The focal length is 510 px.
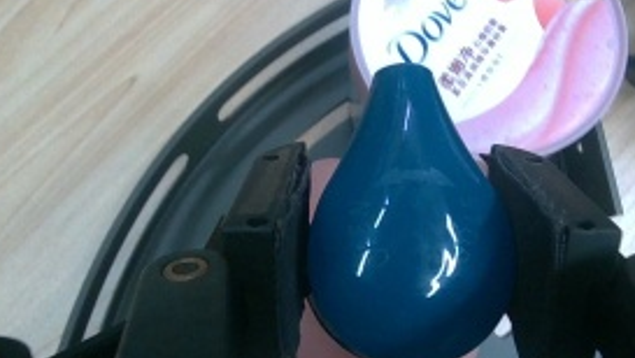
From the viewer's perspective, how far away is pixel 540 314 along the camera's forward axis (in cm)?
7.8

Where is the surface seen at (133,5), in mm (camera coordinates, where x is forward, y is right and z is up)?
(254, -91, 86)

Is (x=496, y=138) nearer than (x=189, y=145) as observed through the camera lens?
Yes

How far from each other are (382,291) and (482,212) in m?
0.023

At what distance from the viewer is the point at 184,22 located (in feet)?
0.826

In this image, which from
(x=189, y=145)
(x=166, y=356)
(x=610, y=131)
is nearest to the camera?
(x=166, y=356)

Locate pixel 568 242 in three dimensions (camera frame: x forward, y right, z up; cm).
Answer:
(7.2, 3.7, -0.9)

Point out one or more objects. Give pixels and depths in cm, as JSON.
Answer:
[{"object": "glossy dark blue teardrop cap", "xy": [405, 249], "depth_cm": 8.6}, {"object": "round pink Dove tub", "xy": [491, 19], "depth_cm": 16.9}]

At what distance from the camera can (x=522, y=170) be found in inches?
3.59

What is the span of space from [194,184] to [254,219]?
159 millimetres

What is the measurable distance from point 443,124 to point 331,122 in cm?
14.6

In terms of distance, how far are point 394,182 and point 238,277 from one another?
0.104 ft

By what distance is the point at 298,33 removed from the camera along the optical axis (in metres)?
0.208

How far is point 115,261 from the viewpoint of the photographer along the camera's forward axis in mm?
202

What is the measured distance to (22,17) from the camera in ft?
0.838

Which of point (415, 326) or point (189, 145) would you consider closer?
point (415, 326)

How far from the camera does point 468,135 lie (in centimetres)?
16.1

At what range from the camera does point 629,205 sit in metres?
0.224
